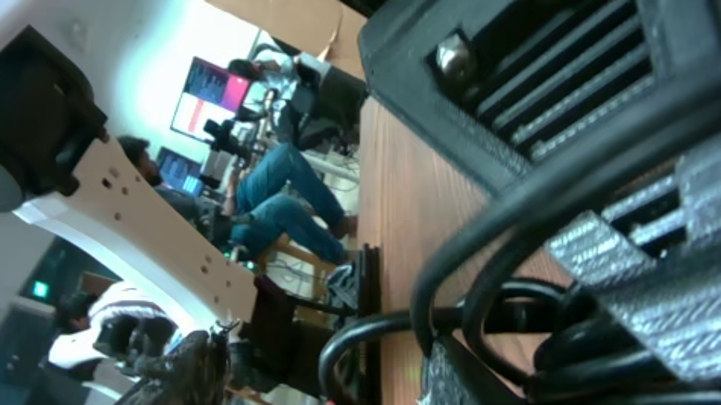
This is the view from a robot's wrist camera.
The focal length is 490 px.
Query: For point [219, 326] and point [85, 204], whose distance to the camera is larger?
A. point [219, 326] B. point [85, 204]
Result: A
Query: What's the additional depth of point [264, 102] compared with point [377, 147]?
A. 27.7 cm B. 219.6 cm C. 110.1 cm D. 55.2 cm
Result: B
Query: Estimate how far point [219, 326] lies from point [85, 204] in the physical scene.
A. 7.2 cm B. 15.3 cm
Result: B
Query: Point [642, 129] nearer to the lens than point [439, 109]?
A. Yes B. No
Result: A
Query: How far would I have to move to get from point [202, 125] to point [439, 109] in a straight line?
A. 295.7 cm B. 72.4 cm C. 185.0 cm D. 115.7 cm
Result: A
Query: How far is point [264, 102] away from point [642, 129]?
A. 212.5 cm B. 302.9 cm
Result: B
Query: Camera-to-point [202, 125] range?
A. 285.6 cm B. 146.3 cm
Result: A
